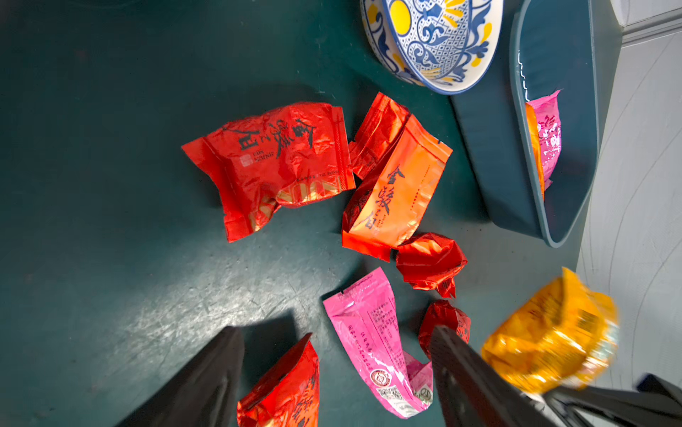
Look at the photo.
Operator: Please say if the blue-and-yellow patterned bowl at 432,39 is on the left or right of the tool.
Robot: Easy: right.
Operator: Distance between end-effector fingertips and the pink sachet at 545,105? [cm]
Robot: 32.9 cm, roughly.
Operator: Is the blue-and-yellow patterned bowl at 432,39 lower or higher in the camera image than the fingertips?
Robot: In the camera image, the blue-and-yellow patterned bowl at 432,39 appears higher than the fingertips.
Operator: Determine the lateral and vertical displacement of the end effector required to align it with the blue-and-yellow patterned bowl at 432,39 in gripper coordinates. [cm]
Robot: The gripper should go 7.5 cm right and 11.5 cm up.
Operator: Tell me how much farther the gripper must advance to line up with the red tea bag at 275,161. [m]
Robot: 0.063 m from the fingertips.
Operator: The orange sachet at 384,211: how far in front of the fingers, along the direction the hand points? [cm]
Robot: 9.2 cm forward.
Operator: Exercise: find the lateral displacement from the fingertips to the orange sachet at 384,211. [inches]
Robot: 1.3 in right, more or less.
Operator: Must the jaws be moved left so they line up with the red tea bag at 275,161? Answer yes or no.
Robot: yes
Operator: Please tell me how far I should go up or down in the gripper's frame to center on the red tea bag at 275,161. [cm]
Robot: The TCP, moving up or down in the gripper's frame to center on the red tea bag at 275,161, needs to go 5.1 cm up.
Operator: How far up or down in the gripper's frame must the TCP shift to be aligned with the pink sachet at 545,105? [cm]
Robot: In the end effector's frame, the vertical correction needed to align with the pink sachet at 545,105 is 6.3 cm up.
